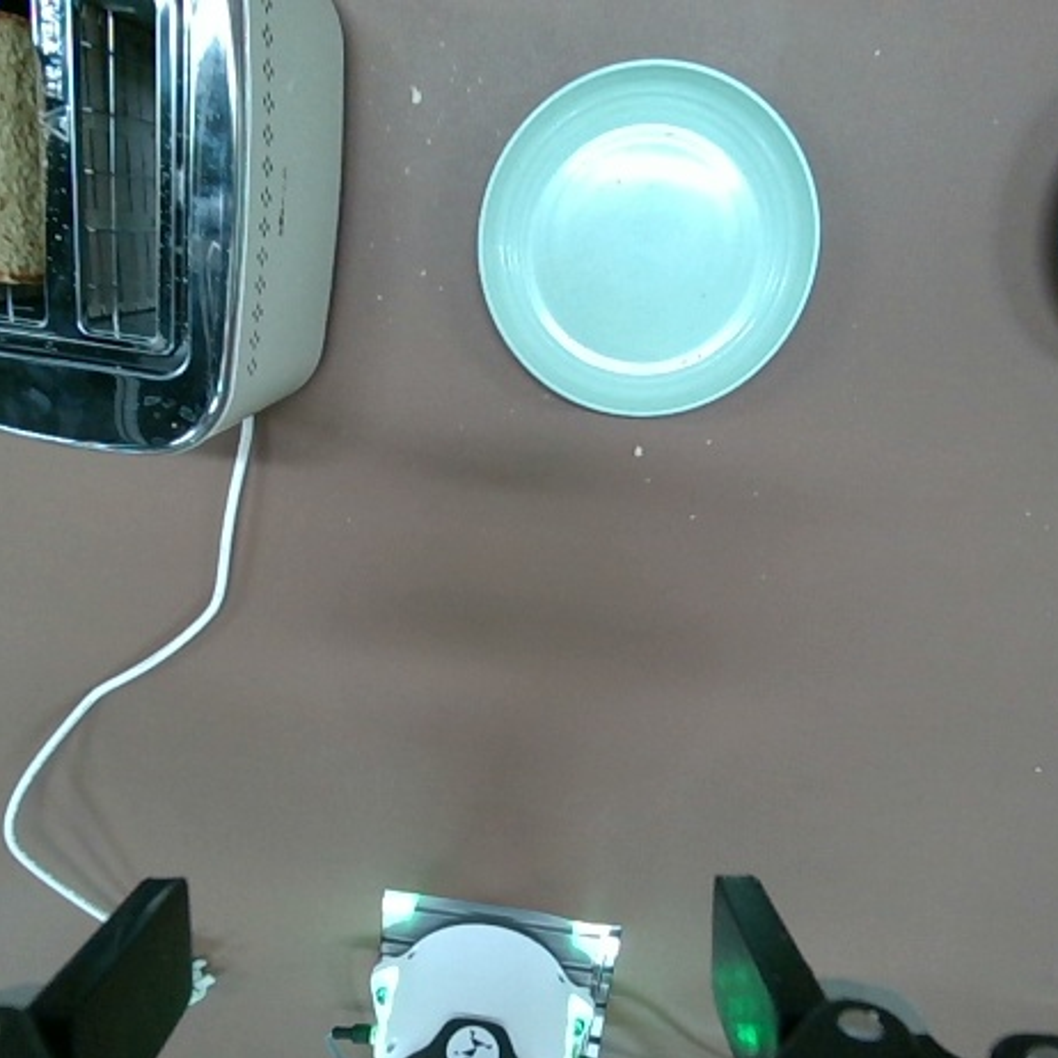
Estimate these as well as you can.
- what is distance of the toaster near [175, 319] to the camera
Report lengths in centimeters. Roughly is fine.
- approximately 40 centimeters
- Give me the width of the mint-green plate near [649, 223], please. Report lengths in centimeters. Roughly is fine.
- approximately 20 centimeters
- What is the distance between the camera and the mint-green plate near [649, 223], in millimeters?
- approximately 530 millimeters
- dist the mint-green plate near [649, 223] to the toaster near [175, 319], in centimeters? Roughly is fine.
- approximately 28 centimeters
